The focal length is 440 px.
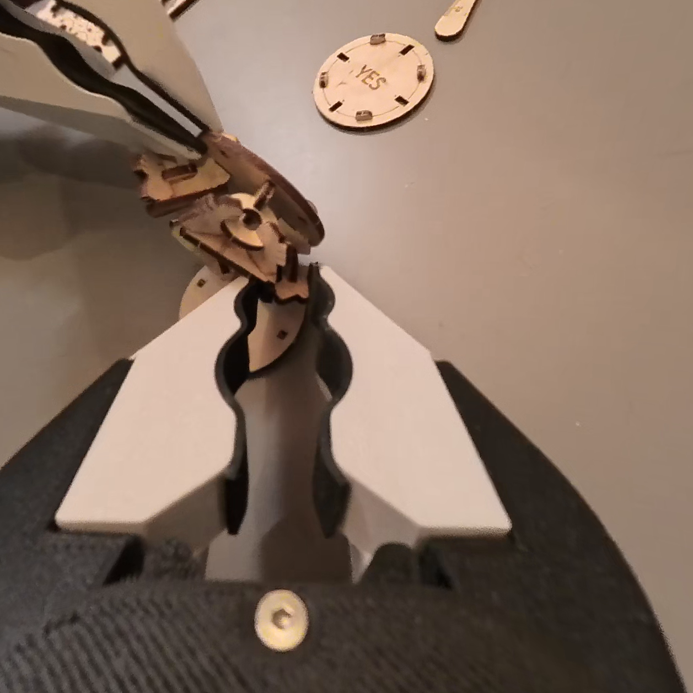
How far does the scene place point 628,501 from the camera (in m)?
0.142

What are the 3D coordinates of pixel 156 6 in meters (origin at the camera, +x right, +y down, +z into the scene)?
(-0.051, -0.090, 0.105)

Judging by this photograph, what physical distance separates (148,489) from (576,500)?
0.213ft

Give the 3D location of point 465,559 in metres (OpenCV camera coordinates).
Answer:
(0.015, 0.028, 0.065)

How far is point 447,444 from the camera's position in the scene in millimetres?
81

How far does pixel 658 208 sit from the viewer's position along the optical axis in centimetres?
16.4

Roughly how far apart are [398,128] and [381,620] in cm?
18.4

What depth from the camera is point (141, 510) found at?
0.207 feet

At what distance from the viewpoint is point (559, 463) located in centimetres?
14.7

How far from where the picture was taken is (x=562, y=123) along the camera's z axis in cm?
17.8

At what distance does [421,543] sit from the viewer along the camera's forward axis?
0.067 m

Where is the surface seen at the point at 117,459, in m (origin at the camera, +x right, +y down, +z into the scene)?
(-0.038, 0.018, 0.069)

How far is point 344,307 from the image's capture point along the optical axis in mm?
112

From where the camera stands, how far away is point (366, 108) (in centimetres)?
18.9
